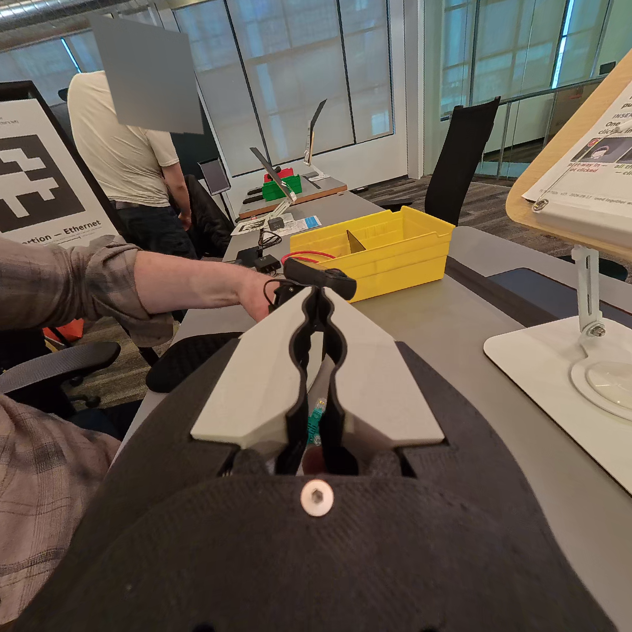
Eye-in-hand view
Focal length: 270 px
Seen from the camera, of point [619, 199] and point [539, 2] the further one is point [539, 2].
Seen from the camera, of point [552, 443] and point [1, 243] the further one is point [1, 243].
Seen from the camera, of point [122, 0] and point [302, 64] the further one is point [302, 64].
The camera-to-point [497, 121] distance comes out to 13.4 ft.
